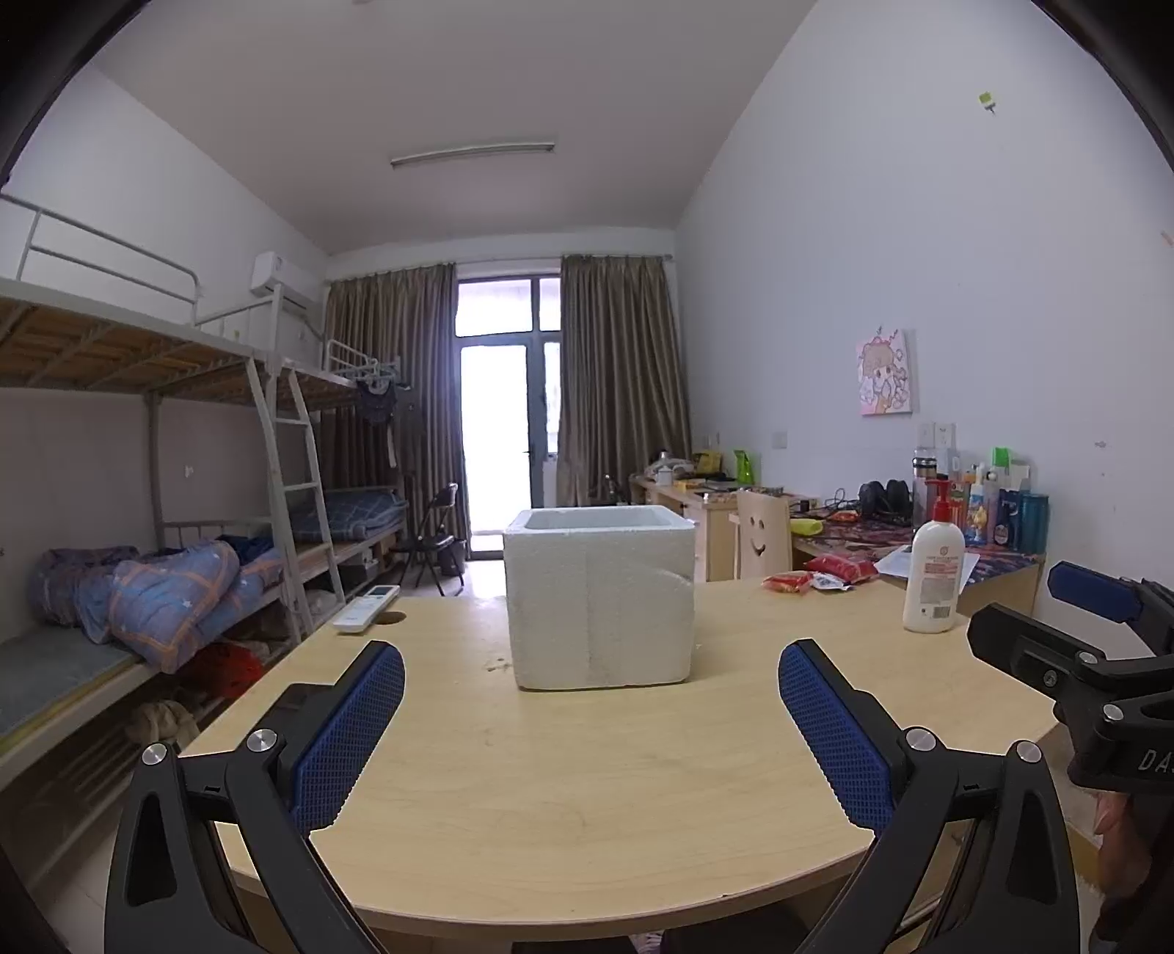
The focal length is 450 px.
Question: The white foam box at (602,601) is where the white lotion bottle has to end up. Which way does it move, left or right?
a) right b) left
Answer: b

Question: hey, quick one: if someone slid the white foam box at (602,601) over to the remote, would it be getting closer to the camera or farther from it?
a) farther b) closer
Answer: a

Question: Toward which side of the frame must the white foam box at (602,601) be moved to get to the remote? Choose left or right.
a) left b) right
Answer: a

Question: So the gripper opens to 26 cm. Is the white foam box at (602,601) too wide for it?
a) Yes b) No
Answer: b

